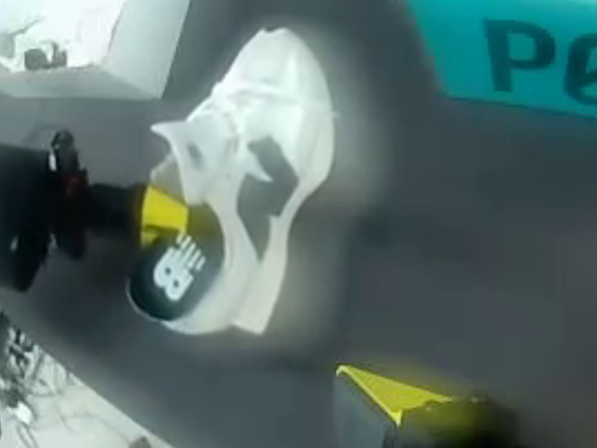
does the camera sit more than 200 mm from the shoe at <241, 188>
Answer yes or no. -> yes
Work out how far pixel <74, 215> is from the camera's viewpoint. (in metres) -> Depth: 0.351 m.
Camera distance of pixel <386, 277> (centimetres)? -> Somewhere near 38.9 cm.
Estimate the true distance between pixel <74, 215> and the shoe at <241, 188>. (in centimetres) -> approx 13.9 cm
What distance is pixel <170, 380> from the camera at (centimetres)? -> About 46.5 cm.
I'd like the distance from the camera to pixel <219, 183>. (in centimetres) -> It's about 34.9 cm away.
